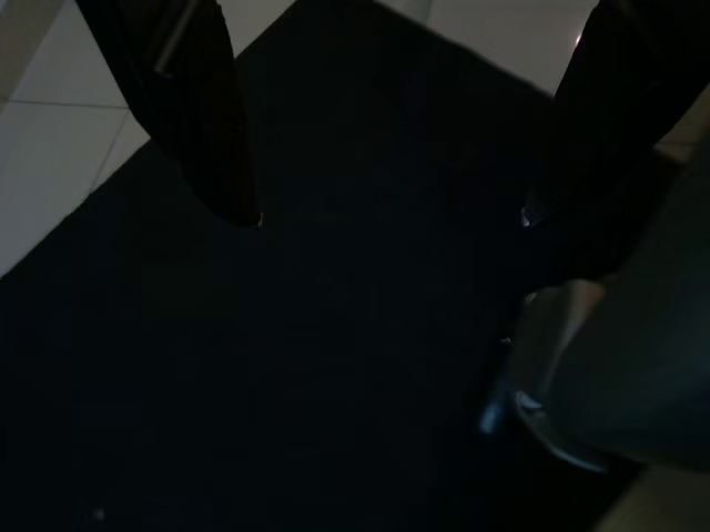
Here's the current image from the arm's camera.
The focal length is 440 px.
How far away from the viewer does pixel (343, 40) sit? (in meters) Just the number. 0.890
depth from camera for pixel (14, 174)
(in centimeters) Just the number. 87.2
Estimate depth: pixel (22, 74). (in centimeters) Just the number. 96.5
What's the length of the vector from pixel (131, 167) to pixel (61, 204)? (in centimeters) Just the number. 14.7
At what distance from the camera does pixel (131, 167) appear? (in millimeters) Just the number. 841
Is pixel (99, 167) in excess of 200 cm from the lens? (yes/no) No.
